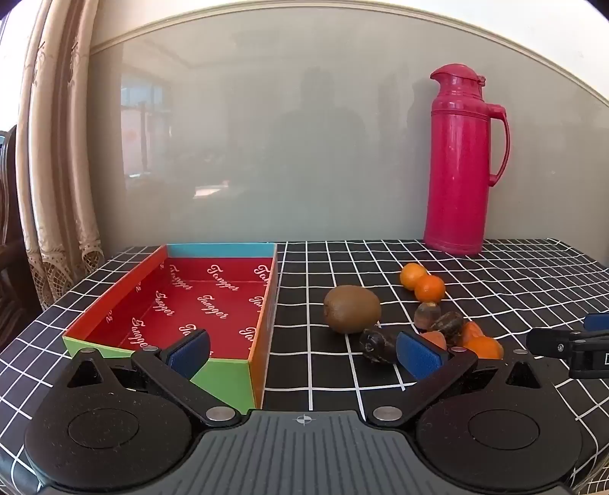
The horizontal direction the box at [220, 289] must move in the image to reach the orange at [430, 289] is right.
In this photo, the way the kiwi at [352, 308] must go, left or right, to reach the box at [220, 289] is left.
